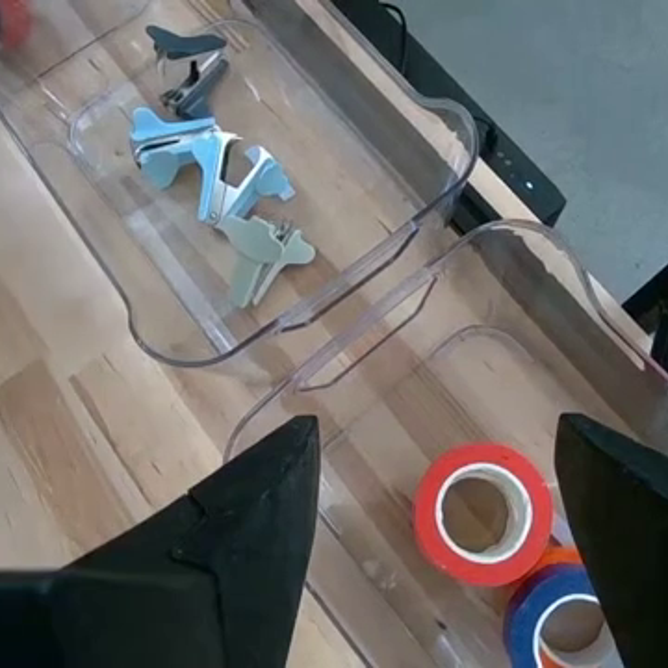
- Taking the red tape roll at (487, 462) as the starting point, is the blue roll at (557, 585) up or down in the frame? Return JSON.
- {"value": "down"}
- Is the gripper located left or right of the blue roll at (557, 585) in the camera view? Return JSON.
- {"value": "left"}
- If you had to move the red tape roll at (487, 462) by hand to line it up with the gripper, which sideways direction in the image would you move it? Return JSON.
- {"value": "left"}
